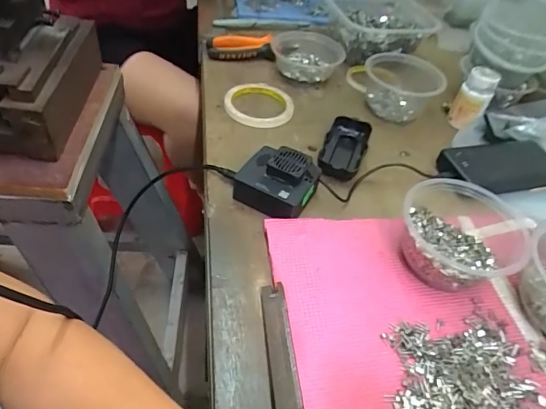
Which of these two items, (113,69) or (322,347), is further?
(113,69)

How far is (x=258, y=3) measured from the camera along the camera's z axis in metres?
0.783

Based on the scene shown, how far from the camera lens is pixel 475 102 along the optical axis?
598 millimetres

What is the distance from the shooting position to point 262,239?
44.0 centimetres

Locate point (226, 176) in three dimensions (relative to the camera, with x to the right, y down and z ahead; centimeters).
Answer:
(-5.3, -3.2, 48.7)

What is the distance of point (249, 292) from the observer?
397 millimetres

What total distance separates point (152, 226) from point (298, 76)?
21.19 inches

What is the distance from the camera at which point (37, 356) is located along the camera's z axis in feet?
0.929

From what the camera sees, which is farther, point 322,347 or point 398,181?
point 398,181

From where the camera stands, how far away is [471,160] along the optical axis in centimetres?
53.5

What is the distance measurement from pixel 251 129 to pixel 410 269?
0.275m

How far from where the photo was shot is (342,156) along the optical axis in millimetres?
582

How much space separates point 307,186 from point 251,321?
15.8 cm

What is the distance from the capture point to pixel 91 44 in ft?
2.173

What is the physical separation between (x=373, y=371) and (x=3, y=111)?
1.555ft

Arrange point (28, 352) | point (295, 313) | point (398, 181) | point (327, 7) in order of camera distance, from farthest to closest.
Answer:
point (327, 7) > point (398, 181) > point (295, 313) > point (28, 352)

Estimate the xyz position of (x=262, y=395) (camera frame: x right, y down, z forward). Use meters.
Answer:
(-0.008, 0.148, 0.328)

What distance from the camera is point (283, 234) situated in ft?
1.427

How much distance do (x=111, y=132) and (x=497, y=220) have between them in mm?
607

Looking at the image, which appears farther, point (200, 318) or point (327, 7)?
point (200, 318)

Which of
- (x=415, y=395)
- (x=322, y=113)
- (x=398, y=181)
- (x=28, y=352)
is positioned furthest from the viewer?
(x=322, y=113)

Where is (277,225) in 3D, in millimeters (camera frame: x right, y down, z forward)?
(4, 22, 443)

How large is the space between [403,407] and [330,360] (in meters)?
0.064
